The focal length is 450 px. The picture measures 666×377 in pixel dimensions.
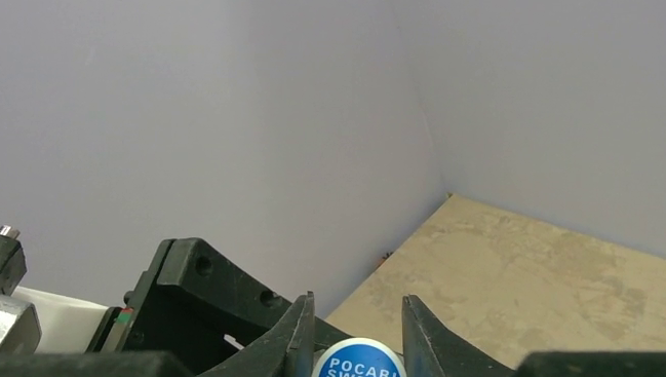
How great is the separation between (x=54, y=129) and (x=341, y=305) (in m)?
0.548

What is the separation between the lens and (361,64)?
803 millimetres

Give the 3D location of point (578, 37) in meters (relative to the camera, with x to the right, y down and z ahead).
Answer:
(0.331, -0.204, 0.578)

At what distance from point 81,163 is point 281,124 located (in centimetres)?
29.0

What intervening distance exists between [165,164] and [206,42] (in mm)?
183

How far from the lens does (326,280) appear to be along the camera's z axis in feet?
2.869

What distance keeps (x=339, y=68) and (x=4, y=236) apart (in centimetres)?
69.2

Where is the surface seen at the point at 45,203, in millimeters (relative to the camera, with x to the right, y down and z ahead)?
(-362, 20, 589)

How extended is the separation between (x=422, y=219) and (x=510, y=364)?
15.99 inches

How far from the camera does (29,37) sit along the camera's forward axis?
0.542 m

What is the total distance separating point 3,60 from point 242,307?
0.522 m

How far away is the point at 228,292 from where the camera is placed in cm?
18.3

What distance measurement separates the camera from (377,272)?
0.896m

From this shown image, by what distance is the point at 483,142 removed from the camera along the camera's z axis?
0.830 meters

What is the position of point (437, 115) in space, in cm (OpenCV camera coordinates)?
(21.1, -14.6, 88.5)

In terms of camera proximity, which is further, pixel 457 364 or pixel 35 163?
pixel 35 163

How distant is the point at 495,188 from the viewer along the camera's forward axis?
879 millimetres

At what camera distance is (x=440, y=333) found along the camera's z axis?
0.099 meters

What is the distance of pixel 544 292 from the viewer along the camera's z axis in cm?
70.5

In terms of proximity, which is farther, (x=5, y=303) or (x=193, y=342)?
(x=193, y=342)

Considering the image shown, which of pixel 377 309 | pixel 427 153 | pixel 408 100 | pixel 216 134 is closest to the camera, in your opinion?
pixel 216 134

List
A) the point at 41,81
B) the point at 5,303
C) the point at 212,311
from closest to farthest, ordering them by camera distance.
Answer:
the point at 5,303, the point at 212,311, the point at 41,81

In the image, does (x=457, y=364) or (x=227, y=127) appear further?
(x=227, y=127)
